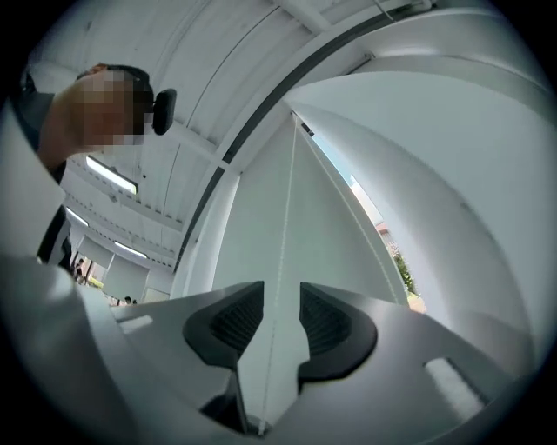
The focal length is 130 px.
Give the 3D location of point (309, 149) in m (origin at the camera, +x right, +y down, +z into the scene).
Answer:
(0.098, -0.261, 0.444)

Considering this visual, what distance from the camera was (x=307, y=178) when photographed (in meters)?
0.373

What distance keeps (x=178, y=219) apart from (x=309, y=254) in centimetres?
288.6

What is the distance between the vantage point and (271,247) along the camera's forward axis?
36.5 cm

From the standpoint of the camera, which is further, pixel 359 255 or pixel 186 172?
pixel 186 172

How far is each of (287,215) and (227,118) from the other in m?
1.463

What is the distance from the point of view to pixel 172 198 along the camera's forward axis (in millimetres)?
1837

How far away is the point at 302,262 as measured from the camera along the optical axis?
0.858 ft

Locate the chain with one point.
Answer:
(285,218)

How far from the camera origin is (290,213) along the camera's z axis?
1.211ft

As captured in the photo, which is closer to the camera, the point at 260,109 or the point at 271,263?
the point at 271,263

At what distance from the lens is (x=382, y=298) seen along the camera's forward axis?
0.454 feet

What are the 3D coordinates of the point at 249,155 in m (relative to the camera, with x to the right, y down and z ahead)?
(-0.326, -0.641, 1.200)

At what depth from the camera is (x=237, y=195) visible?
0.993 m

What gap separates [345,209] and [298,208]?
0.138m

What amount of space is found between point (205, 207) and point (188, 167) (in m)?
0.621

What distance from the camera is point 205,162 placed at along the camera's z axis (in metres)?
1.484

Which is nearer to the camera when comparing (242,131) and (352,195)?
(352,195)
